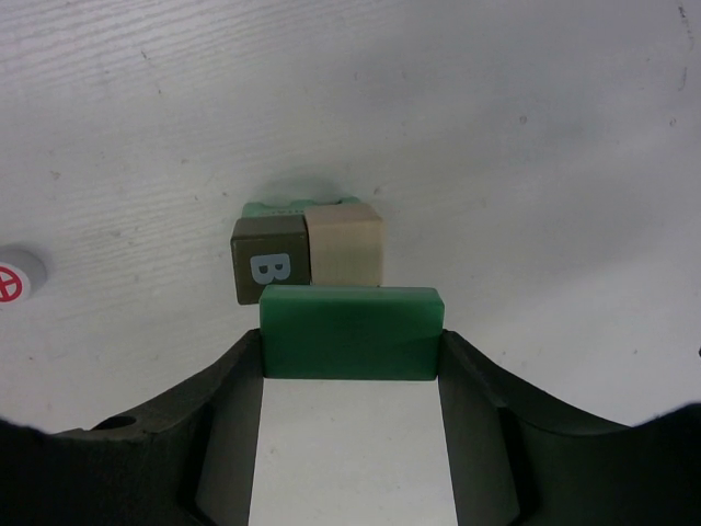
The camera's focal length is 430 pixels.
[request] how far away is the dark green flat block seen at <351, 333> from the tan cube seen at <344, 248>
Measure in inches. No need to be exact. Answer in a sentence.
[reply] As the crow flies, the tan cube seen at <344, 248> to the dark green flat block seen at <351, 333> is 2 inches.
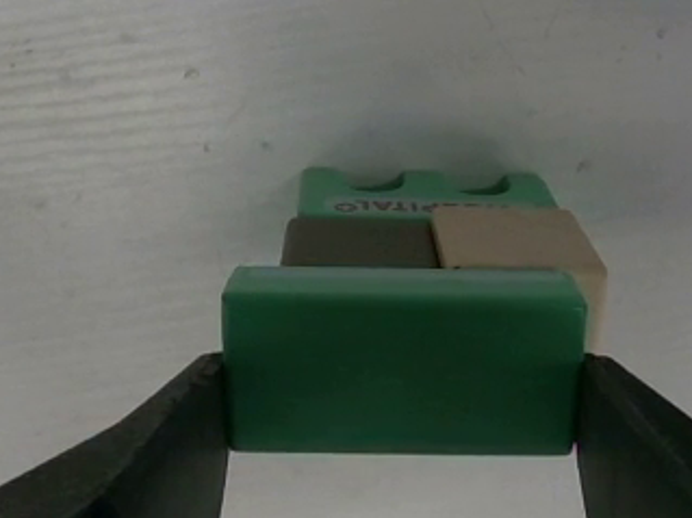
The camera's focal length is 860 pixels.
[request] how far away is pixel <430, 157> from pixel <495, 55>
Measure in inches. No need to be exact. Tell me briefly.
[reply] As the crow flies, pixel <495, 55> to pixel <430, 157> is 1 inch.
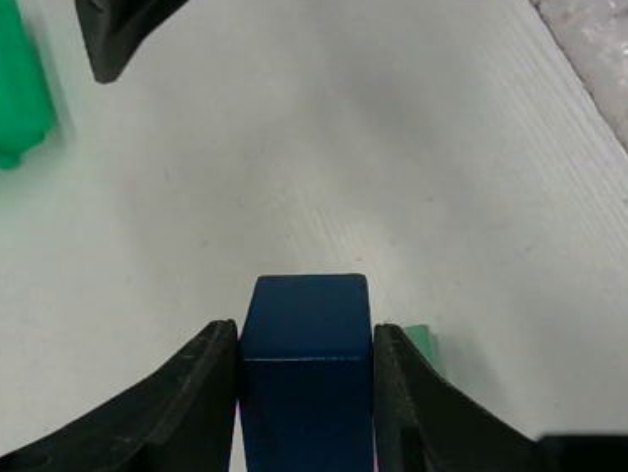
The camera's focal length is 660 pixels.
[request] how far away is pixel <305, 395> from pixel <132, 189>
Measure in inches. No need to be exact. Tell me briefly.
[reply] As the crow flies, pixel <132, 189> to pixel <305, 395> is 15 inches.
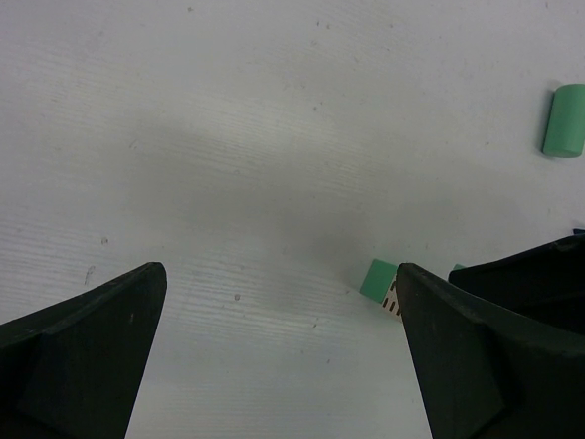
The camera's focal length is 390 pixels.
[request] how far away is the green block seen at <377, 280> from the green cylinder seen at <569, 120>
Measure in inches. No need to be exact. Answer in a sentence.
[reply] As the crow flies, the green cylinder seen at <569, 120> to the green block seen at <377, 280> is 9 inches.
